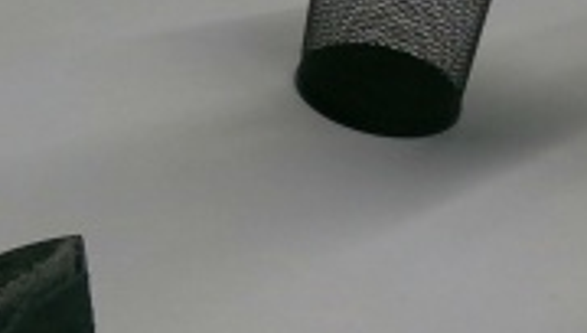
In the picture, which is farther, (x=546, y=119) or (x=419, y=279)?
(x=546, y=119)

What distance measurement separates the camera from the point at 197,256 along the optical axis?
0.240m

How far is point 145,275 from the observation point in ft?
0.755

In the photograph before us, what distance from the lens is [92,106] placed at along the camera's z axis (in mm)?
307

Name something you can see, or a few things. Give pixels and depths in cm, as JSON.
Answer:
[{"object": "tabletop", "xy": [223, 230], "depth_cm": 25.3}]

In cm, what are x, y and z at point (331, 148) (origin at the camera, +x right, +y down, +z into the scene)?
(1.7, -0.7, 30.8)

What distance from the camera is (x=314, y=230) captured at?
0.853 ft

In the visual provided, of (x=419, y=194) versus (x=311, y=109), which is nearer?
(x=419, y=194)

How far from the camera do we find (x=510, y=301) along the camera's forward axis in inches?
9.50

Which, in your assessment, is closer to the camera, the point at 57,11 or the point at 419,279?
the point at 419,279

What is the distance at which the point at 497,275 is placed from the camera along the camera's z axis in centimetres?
25.3

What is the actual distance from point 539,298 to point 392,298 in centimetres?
5.6

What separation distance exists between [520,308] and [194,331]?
4.44 inches

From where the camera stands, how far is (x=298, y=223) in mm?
262

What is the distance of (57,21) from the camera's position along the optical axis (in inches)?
14.36

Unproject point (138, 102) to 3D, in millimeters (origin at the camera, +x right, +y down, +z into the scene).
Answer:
(-65, -27, 314)

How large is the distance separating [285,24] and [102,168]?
16.8 centimetres

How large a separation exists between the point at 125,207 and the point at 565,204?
18.2 cm
